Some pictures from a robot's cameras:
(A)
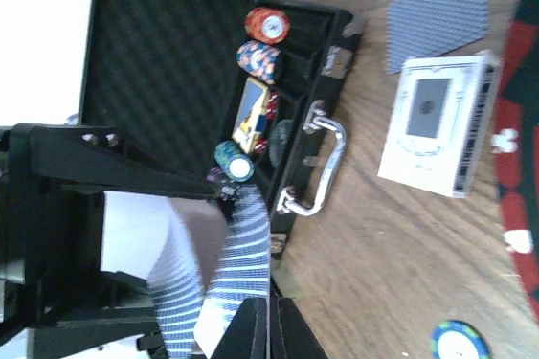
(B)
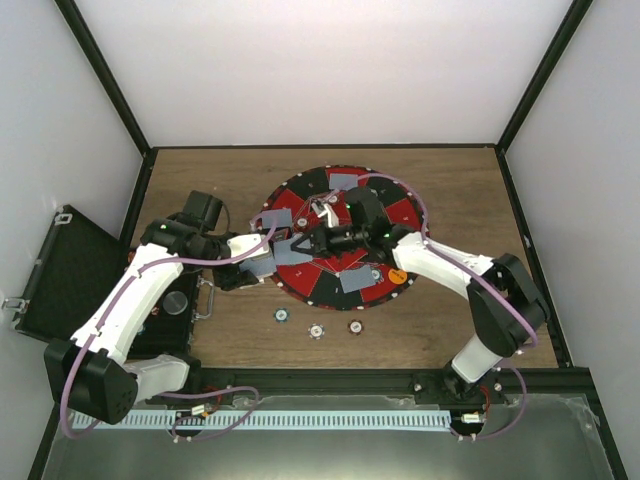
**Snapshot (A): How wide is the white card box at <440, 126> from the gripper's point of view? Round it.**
3 inches.

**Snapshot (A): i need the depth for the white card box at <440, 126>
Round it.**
10 inches.

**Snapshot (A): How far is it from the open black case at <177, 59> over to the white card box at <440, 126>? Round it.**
16 inches.

